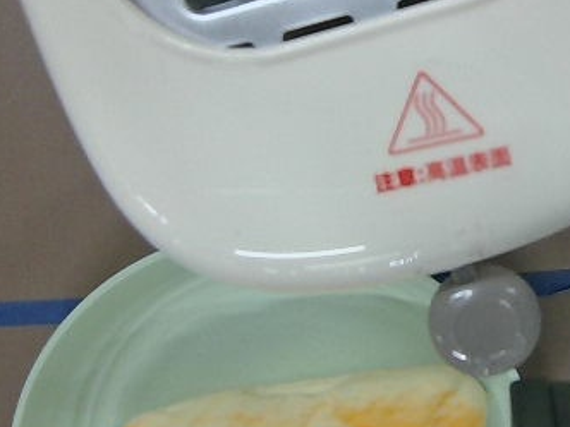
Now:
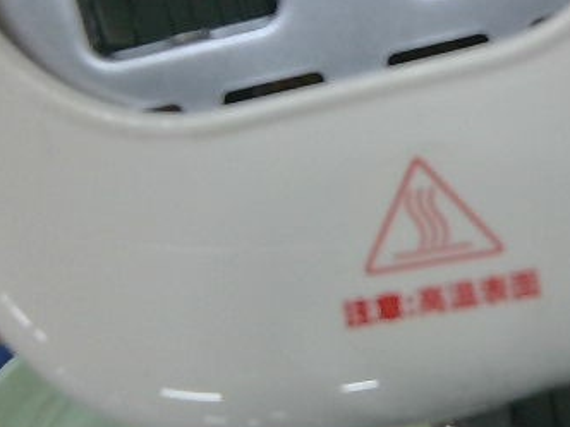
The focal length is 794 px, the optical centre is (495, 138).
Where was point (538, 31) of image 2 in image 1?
out of view
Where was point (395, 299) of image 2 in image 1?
[410, 171]
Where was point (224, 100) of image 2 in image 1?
[283, 38]
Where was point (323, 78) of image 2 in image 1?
[353, 19]
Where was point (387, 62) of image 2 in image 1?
[397, 6]
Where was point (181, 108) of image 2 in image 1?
[253, 45]
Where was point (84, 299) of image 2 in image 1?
[190, 182]
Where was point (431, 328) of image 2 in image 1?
[436, 190]
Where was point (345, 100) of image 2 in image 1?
[369, 33]
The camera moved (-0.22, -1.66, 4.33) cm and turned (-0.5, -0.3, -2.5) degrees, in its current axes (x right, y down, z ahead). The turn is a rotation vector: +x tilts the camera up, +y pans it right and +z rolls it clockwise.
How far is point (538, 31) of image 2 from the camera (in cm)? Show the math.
Same point in image 1: out of view, so can't triangulate
Depth by eye ≈ 10.1 cm
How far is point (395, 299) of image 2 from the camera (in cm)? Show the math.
Same point in image 1: (410, 171)
Lens distortion: small
Corrected for the turn = (410, 171) rotated by (0.5, 0.3, 2.5) degrees = (413, 160)
Parallax in y = 160 - 299 = -139 px
Pixels from centre = 160 - 138 = 22 px
Depth = (focal length × move down - pixels from centre × move ahead) / parallax = (794 × (-1.66) - 22 × 4.33) / (-139) = (-1318.04 - 95.26) / (-139) = -1413.3 / (-139) = 10.2 cm
